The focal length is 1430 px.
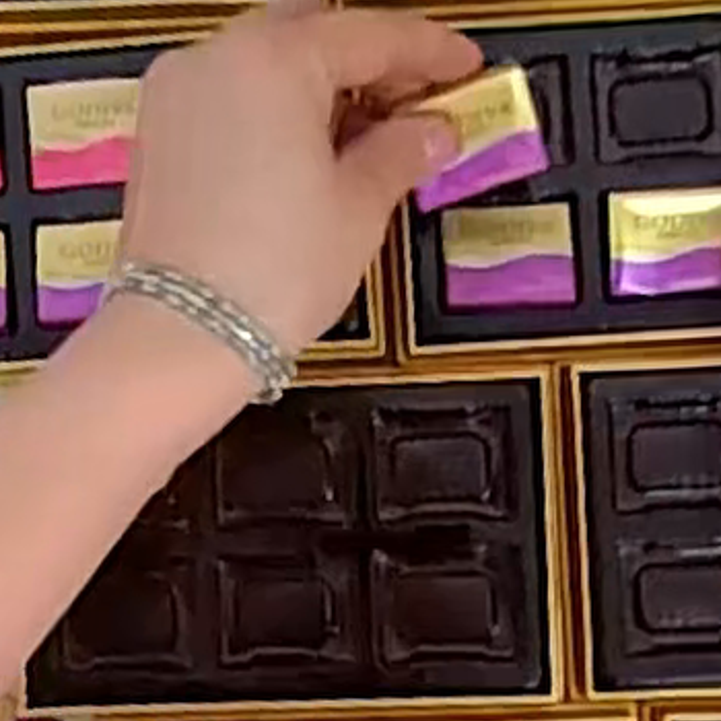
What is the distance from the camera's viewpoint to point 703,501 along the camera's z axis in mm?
438

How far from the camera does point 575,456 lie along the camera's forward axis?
1.428 feet

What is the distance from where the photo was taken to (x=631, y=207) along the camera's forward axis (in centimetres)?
43.6

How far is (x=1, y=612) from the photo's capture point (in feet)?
1.013

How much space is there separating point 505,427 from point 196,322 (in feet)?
0.465

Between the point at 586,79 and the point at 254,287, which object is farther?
the point at 586,79

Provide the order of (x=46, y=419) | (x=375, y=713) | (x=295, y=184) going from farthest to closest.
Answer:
1. (x=375, y=713)
2. (x=295, y=184)
3. (x=46, y=419)

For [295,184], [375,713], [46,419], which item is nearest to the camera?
[46,419]

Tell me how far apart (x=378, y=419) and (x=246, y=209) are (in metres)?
0.119

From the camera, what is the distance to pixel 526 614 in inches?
17.14

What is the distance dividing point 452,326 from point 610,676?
11.6 centimetres

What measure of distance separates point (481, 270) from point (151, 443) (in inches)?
5.76

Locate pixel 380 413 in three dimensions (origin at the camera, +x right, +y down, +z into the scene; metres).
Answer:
(0.006, 0.016, 0.440)

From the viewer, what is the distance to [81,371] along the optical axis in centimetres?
31.7

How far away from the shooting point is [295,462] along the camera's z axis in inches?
17.26

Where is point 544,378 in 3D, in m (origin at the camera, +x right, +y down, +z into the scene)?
(0.055, 0.005, 0.436)

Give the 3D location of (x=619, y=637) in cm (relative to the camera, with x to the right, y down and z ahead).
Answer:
(7.8, 8.3, 43.2)

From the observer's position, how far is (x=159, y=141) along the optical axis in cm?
35.0

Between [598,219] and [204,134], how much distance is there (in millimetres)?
146

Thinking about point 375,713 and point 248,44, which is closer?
point 248,44

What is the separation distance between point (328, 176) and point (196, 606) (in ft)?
0.505

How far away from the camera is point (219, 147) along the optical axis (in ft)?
1.123

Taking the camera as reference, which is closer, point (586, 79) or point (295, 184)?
point (295, 184)
